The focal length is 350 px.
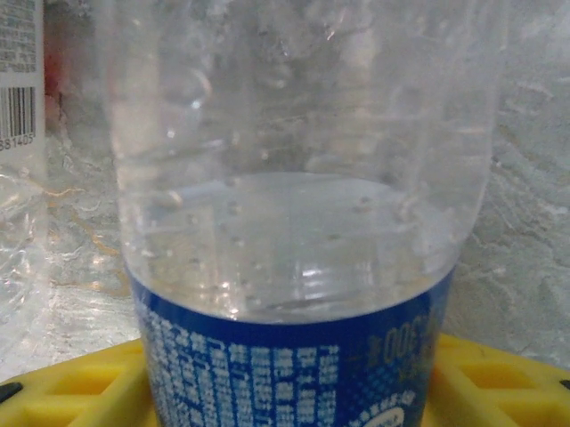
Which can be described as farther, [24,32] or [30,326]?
[30,326]

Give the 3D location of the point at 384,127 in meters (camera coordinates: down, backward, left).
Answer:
(-0.021, -0.084, -0.024)

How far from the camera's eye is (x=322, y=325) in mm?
48

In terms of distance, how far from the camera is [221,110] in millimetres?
91

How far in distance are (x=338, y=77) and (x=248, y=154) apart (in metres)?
0.030

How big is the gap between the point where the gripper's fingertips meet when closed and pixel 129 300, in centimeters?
6.1

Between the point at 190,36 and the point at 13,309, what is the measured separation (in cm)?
12.4

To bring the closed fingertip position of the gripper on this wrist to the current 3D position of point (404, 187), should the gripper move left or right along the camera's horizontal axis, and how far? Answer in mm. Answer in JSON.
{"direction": "right", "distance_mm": 28}

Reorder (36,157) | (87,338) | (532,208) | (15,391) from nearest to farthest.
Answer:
(15,391)
(532,208)
(36,157)
(87,338)

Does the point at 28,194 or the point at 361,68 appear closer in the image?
the point at 361,68

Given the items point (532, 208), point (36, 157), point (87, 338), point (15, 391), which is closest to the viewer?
point (15, 391)

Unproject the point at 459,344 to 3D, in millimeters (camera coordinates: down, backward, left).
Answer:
(30, -78, -39)

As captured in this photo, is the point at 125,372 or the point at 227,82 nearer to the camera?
the point at 125,372

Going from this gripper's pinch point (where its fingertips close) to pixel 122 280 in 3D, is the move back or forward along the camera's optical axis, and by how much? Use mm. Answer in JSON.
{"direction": "forward", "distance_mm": 23}

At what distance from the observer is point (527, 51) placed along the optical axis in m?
0.073

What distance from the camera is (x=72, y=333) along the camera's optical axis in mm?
130

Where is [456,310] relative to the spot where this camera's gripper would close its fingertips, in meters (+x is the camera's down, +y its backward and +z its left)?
(-0.009, -0.001, -0.045)

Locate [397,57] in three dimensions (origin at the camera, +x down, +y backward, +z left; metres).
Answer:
(-0.036, -0.079, -0.025)

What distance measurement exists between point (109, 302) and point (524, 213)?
0.424ft

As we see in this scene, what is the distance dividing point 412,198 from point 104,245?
9.6 centimetres

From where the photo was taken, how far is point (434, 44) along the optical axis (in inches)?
3.01

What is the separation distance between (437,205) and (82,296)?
121 millimetres

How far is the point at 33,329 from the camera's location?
0.439 feet

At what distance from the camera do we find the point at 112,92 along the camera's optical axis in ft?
0.316

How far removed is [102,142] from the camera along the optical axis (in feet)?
0.335

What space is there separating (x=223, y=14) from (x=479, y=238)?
3.33 inches

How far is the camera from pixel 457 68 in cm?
7.7
